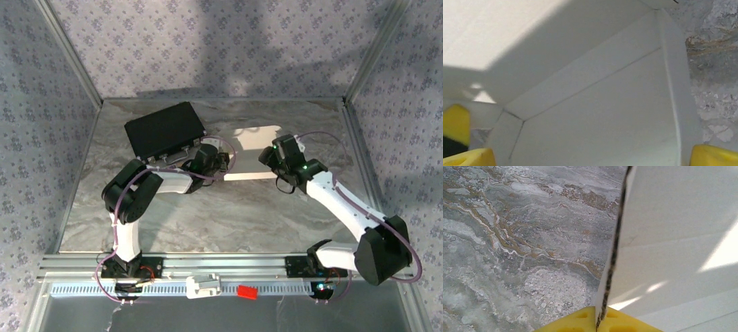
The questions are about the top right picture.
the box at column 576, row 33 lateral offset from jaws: left 1 centimetre
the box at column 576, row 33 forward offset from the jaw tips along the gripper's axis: 10 centimetres
